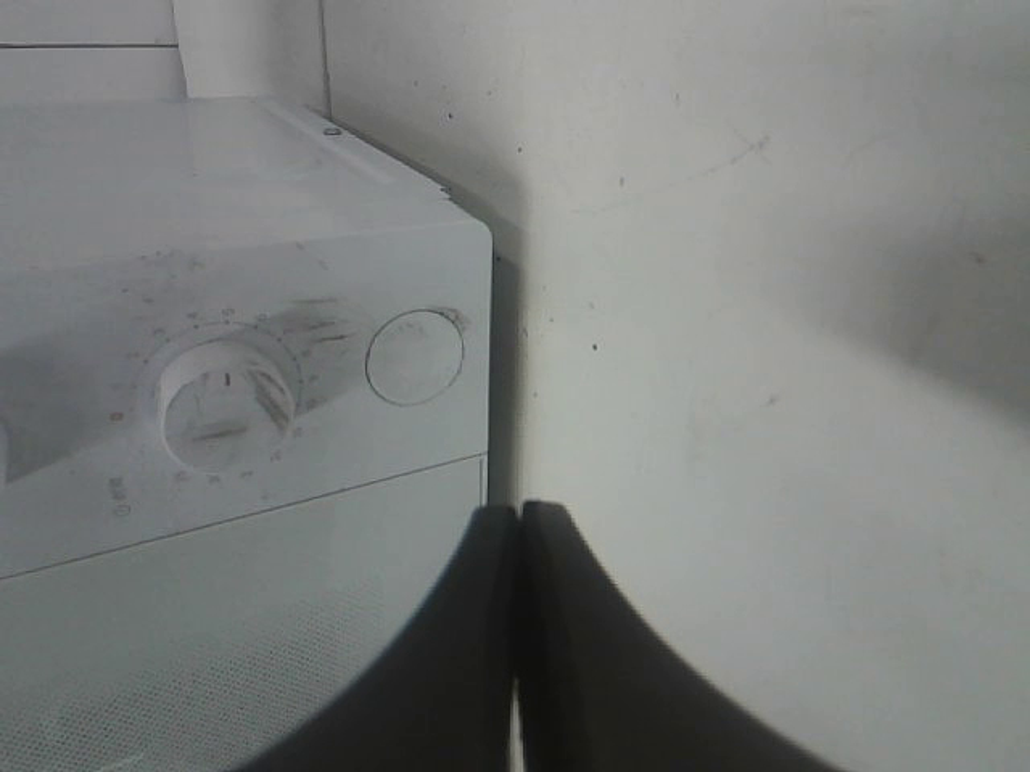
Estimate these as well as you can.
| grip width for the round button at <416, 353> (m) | 0.034 |
